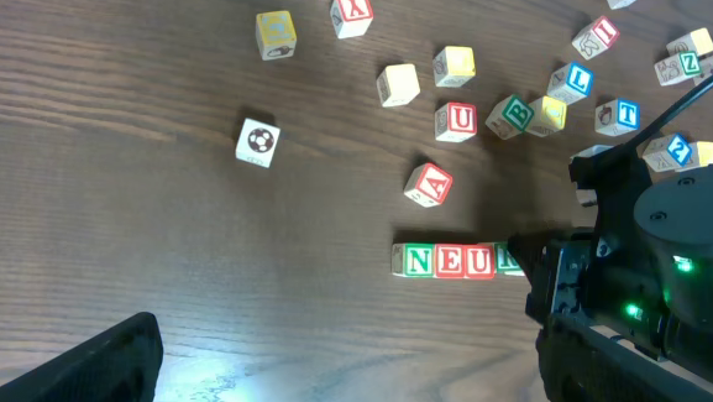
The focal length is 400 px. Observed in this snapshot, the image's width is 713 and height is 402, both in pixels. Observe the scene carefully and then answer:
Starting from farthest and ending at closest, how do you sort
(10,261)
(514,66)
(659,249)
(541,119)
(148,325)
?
(514,66) → (541,119) → (10,261) → (659,249) → (148,325)

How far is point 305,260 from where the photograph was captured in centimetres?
36.4

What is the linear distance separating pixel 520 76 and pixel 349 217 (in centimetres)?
25.9

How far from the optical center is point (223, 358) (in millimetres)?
334

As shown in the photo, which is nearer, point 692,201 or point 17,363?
point 692,201

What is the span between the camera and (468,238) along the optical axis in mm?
410

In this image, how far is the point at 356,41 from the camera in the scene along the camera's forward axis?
1.331ft

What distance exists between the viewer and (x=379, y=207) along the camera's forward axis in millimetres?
389

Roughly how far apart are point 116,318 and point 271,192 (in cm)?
16.1

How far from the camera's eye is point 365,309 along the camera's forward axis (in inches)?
14.66

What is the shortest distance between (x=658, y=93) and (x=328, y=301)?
1.591ft

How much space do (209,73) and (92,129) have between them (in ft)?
0.359

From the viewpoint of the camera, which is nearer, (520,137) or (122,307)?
(122,307)

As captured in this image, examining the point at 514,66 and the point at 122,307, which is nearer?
the point at 122,307

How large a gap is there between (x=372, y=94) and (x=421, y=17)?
10.9 cm

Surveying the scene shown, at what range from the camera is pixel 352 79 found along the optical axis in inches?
15.72

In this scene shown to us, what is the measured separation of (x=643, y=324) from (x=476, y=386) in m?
0.189

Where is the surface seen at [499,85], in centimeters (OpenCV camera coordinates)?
(15.8, -12.7, 44.5)

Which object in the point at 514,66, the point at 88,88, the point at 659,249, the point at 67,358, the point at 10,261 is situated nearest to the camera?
the point at 67,358

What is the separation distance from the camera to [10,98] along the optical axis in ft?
1.037

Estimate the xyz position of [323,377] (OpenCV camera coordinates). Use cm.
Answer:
(-3.0, 15.6, 35.5)

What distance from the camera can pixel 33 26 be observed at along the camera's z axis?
32.8 centimetres

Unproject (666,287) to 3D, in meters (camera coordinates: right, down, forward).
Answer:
(0.155, 0.043, 0.203)
